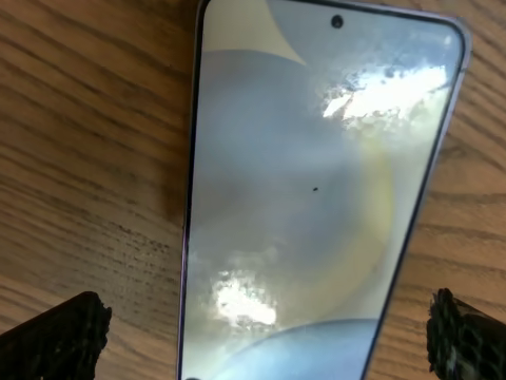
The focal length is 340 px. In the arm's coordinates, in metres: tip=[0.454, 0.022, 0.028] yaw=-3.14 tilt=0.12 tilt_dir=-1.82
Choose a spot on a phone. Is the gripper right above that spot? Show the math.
Phone: at (328, 77)
Where the gripper would land: (267, 265)
Offset right in the picture ≈ 0.017 m
Offset up in the picture ≈ 0.062 m
Picture right, in the arm's axes = (cos(yaw), sin(yaw)) = (cos(-3.14), sin(-3.14)) = (-1.000, -0.002)
Picture up, in the arm's axes = (-sin(yaw), cos(yaw)) = (0.002, -1.000)
Move = offset right * picture right + offset up * picture up = 0.017 * (-1.000, -0.002) + 0.062 * (0.002, -1.000) = (-0.017, -0.062) m
Goal = tip + move = (0.454, 0.022) + (-0.017, -0.062) = (0.437, -0.040) m
Length of the move = sqrt((-0.017)^2 + (-0.062)^2) = 0.064 m
Lined up (within 0.02 m)? 0.064 >= 0.02, so no
